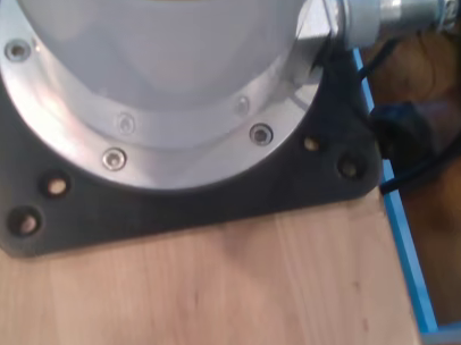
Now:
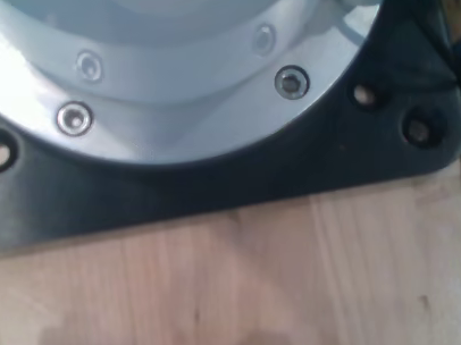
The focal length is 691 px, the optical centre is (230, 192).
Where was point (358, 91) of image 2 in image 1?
[307, 141]
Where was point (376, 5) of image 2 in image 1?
[316, 84]
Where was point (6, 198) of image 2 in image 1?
[62, 215]
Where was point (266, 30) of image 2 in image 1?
[243, 100]
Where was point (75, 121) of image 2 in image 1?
[114, 161]
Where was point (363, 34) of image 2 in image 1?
[308, 103]
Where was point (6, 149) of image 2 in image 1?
[63, 182]
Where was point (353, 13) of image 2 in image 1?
[301, 89]
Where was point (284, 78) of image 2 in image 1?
[256, 132]
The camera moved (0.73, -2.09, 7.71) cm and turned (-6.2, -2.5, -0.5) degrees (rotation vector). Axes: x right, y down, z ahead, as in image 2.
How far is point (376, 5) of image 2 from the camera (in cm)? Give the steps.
Match in image 1: (316, 84)
Lens distortion: small
Without the rotation = (316, 84) rotated by (6.2, 2.5, 0.5) degrees = (351, 6)
Shift in x = 351 - 376 = -25 px
Pixels from centre = 351 - 230 = 121 px
Depth = (focal length * move right - pixels from centre * move ahead) / shift = (691 * 0.73 - 121 * 7.71) / (-25) = (504.43 - 932.91) / (-25) = -428.48 / (-25) = 17.1 cm
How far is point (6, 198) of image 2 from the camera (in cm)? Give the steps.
Match in image 1: (62, 215)
Lens distortion: small
Without the rotation = (62, 215) rotated by (6.2, 2.5, 0.5) degrees = (93, 139)
Shift in x = 93 - 6 = 87 px
Pixels from centre = 93 - 230 = -137 px
Depth = (focal length * move right - pixels from centre * move ahead) / shift = (691 * 0.73 - (-137) * 7.71) / 87 = (504.43 - (-1056.27)) / 87 = 1560.7 / 87 = 17.9 cm
